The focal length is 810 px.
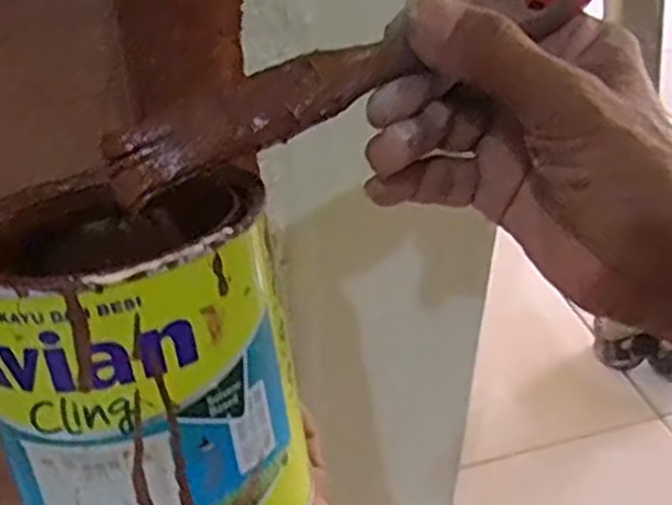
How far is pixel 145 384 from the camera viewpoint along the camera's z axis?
0.763ft

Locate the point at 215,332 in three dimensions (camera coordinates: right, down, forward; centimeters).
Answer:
(-3.6, 2.4, 23.9)

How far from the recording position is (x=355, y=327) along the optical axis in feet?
1.467

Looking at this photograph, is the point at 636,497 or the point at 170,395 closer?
the point at 170,395

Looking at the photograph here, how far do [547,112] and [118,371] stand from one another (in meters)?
0.151

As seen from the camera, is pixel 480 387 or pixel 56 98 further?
pixel 480 387

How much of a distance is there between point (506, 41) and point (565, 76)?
2.1 centimetres

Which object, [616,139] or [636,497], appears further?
[636,497]

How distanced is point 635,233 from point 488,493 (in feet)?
1.764

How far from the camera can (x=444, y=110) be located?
0.280 meters

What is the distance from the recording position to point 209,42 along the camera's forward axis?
327mm

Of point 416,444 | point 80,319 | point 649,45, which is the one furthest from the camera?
point 649,45

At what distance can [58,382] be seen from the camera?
0.230 m

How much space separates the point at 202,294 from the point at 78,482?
0.070 metres

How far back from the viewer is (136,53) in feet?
1.086

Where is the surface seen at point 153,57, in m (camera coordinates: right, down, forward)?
(-0.074, -0.079, 0.330)

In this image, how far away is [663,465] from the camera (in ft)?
2.446

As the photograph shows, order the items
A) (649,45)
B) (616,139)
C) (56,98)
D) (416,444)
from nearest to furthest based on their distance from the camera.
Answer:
1. (616,139)
2. (56,98)
3. (416,444)
4. (649,45)

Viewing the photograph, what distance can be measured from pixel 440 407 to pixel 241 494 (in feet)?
0.915

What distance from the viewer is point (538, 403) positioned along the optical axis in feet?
2.666

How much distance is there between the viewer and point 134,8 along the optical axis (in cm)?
32.1

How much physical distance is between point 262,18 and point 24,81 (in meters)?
0.157

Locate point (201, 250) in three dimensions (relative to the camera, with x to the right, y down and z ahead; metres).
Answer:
(-0.038, 0.000, 0.230)
